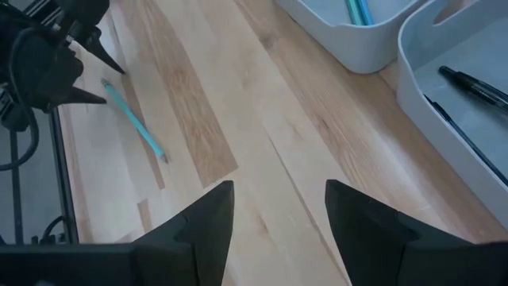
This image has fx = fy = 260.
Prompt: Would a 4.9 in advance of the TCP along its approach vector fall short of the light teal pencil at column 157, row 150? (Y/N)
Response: Y

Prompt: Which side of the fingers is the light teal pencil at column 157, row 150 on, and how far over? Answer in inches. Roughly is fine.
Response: Should be 5 in left.

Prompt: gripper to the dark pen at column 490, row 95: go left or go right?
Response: Right!

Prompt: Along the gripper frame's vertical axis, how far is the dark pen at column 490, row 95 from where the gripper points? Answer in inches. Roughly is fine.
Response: It's 1 in up.

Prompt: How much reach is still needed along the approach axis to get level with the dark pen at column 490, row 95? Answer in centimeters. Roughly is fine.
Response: Estimated 10 cm.

